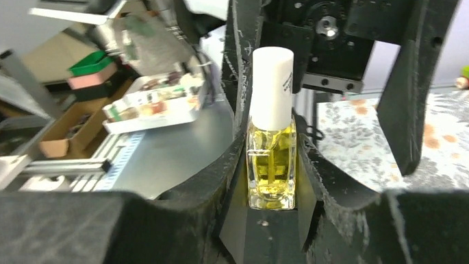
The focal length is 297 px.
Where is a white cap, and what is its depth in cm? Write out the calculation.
Pixel: (271, 89)
Opposite edges: (269, 130), (274, 47)
Size in the image = sqrt((274 - 269)**2 + (130 - 47)**2) = 83 px
Physical size ~ 3.3 cm
Distance from the camera = focal length * physical size / size in the image = 297 * 3.3 / 83 = 11.8 cm
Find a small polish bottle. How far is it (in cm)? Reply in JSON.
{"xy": [272, 164], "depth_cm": 11.9}
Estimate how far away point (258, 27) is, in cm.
17.1
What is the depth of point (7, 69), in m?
1.820
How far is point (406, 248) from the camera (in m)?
0.030
